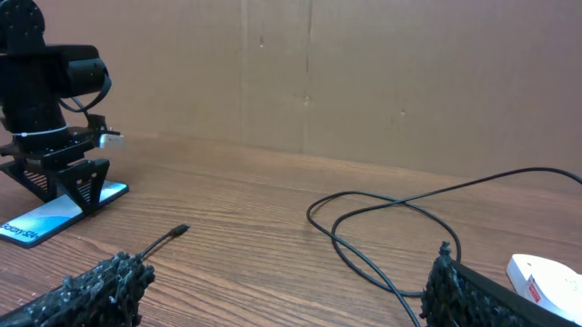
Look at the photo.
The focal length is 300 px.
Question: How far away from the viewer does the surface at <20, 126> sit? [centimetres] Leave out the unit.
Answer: 36.1

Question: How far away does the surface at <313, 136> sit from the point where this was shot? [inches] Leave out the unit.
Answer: 25.4

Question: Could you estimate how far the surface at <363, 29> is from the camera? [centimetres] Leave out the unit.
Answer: 53.9

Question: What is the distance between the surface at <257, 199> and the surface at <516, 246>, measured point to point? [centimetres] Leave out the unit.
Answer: 37.5

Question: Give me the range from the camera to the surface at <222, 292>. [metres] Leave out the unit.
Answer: 0.315

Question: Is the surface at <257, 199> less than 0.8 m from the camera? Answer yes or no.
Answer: Yes.

